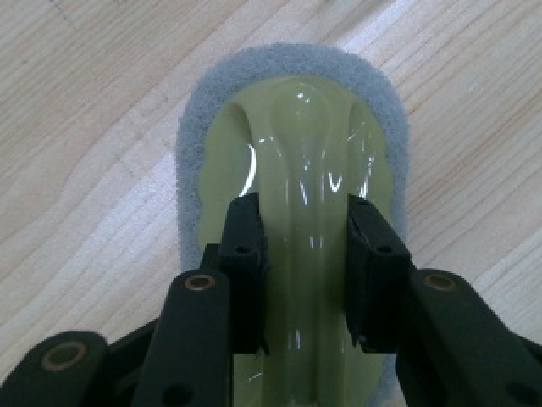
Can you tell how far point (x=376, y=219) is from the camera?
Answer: About 89 mm from the camera.
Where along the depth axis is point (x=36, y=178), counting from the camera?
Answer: Close to 147 mm.
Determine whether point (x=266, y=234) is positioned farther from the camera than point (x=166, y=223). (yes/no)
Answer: no
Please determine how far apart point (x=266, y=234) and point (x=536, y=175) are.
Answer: Close to 122 mm.
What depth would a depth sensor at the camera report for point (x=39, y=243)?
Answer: Point (x=39, y=243) sits about 148 mm away.
